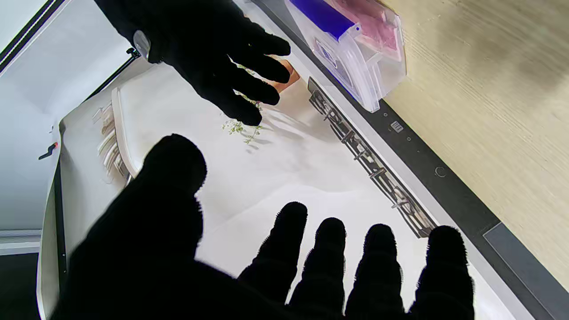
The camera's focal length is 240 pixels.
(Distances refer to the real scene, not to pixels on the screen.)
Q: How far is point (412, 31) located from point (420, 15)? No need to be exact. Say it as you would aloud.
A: twenty-five millimetres
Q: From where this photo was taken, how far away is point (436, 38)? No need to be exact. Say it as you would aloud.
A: two hundred twelve millimetres
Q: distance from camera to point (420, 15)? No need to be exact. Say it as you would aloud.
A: two hundred twelve millimetres
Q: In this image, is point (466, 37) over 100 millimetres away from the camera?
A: yes
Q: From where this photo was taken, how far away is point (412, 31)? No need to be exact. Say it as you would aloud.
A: two hundred thirty-six millimetres
